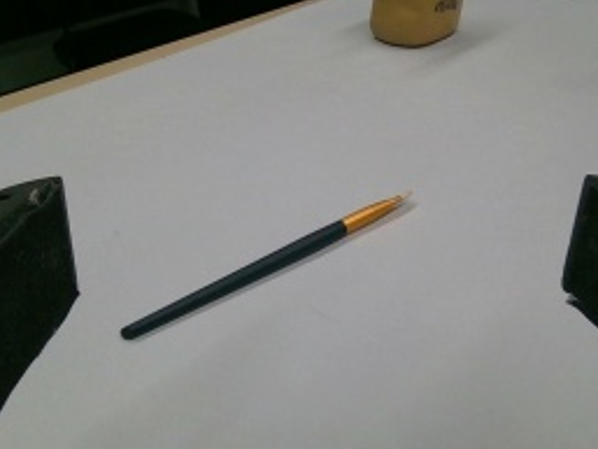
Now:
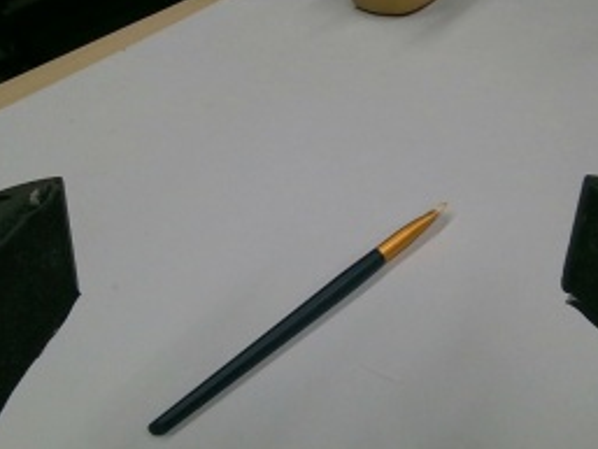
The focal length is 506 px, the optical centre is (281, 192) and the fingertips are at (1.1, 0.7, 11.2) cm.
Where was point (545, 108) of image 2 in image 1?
[532, 127]
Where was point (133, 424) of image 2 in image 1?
[110, 329]
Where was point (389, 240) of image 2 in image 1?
[354, 215]
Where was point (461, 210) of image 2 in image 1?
[426, 199]
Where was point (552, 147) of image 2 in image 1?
[531, 157]
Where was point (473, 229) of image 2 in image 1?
[436, 214]
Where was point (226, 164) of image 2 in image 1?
[231, 151]
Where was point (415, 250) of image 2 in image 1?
[378, 226]
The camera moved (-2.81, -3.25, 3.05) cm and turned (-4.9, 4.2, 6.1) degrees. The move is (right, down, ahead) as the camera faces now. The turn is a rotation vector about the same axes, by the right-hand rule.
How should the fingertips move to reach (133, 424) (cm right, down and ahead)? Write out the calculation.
Same point in image 1: (110, 329)
Lens distortion: small
Corrected for the turn = (110, 329) rotated by (4.9, -4.2, -6.1) degrees = (85, 306)
Shift in y = 306 - 424 = -118 px
Pixels from centre = 306 - 192 = 114 px
Depth = (focal length · move down - pixels from centre · move ahead) / shift = (506 · (-3.25) - 114 · 3.05) / (-118) = (-1644.5 - 347.7) / (-118) = -1992.2 / (-118) = 16.9 cm
Right of the camera = (x - centre x) · depth / focal length = (133 - 281) · 16.9 / 506 = -4.9 cm
Down from the camera = (y - centre y) · depth / focal length = (424 - 192) · 16.9 / 506 = 7.7 cm
Offset = (right, down, depth) - fingertips = (-4.9, 7.7, 16.9) - (1.1, 0.7, 11.2) = (-6.0, 7.0, 5.7) cm
Would closing now pinch that exact spot? no
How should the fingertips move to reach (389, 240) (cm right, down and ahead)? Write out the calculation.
Same point in image 1: (354, 215)
Lens distortion: small
Corrected for the turn = (354, 215) rotated by (4.9, -4.2, -6.1) degrees = (316, 166)
Shift in y = 166 - 240 = -74 px
Pixels from centre = 166 - 192 = -26 px
Depth = (focal length · move down - pixels from centre · move ahead) / shift = (506 · (-3.25) - (-26) · 3.05) / (-74) = (-1644.5 - (-79.3)) / (-74) = -1565.2 / (-74) = 21.2 cm
Right of the camera = (x - centre x) · depth / focal length = (389 - 281) · 21.2 / 506 = 4.5 cm
Down from the camera = (y - centre y) · depth / focal length = (240 - 192) · 21.2 / 506 = 2.0 cm
Offset = (right, down, depth) - fingertips = (4.5, 2.0, 21.2) - (1.1, 0.7, 11.2) = (3.4, 1.3, 10.0) cm
Would closing now pinch that exact spot? no
